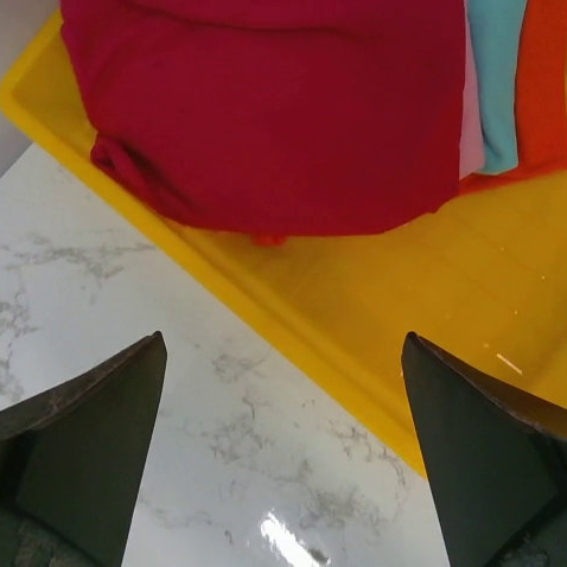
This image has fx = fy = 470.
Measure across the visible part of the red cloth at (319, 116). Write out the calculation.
Real span ≈ 21.0 cm
Endpoints: (89, 116), (460, 116)
Span in the image = 460 - 89 = 371 px
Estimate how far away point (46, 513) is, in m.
0.08
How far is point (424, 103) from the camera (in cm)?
23.0
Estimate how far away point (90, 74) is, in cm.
26.6
